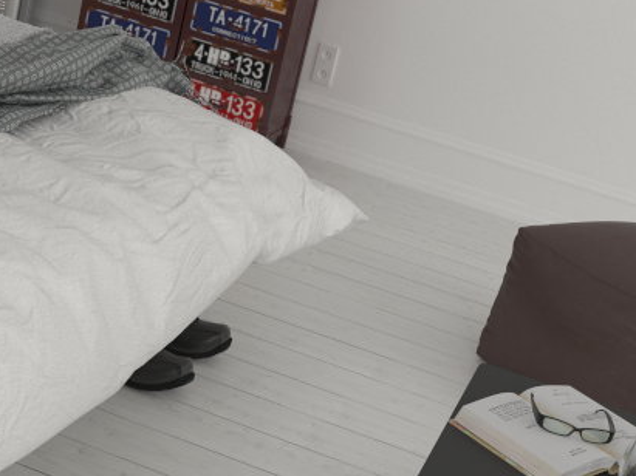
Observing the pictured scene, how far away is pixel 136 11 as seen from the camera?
4624 millimetres

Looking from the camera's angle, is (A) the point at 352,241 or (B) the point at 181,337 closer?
(B) the point at 181,337

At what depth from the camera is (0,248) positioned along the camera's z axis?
6.79 feet

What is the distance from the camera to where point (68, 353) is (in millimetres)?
2054

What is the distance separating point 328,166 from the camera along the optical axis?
4.77 meters

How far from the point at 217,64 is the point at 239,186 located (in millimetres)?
1898

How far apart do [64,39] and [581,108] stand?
6.87 feet

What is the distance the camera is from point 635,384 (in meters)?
3.06

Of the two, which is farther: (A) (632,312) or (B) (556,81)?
(B) (556,81)

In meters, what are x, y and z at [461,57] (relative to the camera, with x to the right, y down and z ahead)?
(0.49, -0.61, 4.62)

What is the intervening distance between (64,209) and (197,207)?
14.1 inches

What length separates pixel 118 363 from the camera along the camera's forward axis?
223 centimetres

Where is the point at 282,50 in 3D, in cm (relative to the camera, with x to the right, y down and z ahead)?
(-12, -62, 450)

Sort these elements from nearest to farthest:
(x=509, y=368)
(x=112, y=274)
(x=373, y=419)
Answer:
(x=112, y=274) < (x=373, y=419) < (x=509, y=368)

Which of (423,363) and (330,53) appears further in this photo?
(330,53)

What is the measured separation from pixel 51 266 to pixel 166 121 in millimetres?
794

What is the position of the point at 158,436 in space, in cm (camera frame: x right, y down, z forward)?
(-31, 39, 271)

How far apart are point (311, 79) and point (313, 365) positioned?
1.81 meters

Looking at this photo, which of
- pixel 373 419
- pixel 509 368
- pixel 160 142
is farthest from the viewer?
pixel 509 368

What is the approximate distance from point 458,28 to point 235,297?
5.17 feet

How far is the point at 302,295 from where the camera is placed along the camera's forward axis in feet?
11.7

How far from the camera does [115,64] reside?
3.01m

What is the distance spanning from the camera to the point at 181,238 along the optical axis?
247 cm
